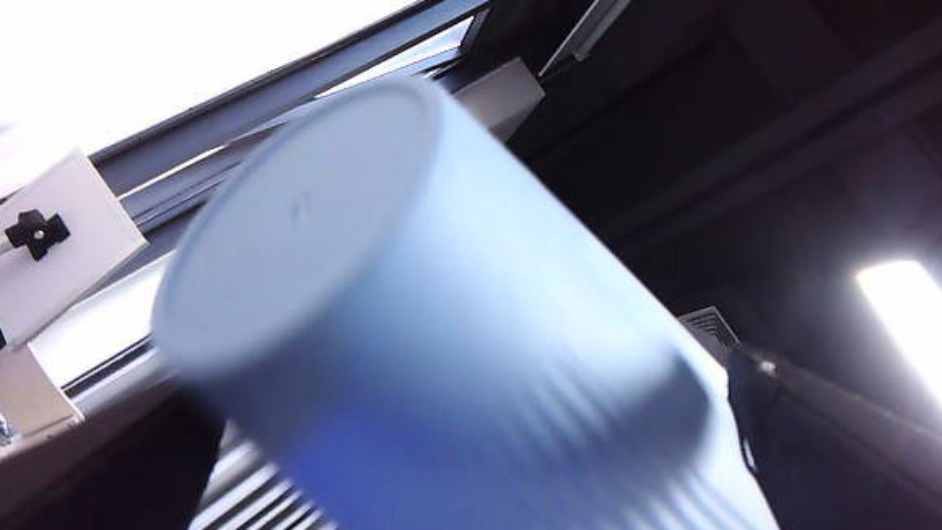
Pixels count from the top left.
Question: Shift the hand to face the raised blue cup: how much over and up or down in centimetres?
Answer: 0.6 cm to the left; 1.8 cm up

